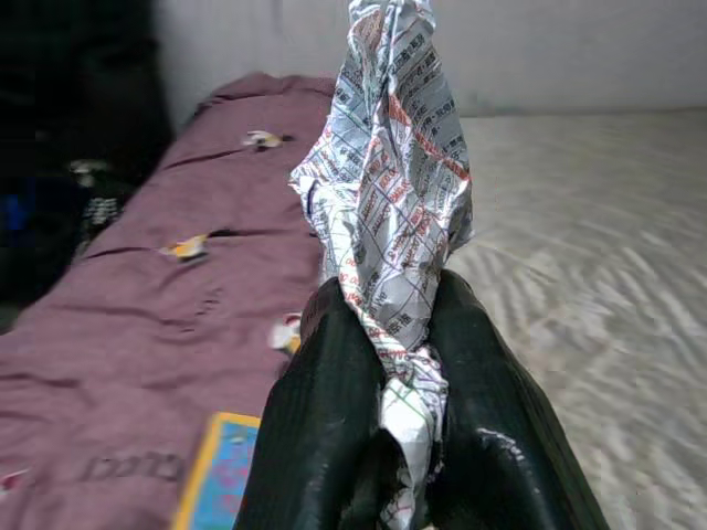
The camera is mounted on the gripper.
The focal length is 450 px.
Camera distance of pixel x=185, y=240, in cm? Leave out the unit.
79.8
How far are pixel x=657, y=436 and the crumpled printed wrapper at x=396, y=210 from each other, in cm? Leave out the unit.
53.6
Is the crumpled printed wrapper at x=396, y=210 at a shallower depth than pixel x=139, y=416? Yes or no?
Yes
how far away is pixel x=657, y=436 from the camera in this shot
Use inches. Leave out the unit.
18.6
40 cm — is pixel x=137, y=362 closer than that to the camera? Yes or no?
No
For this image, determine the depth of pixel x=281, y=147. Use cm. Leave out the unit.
110.4
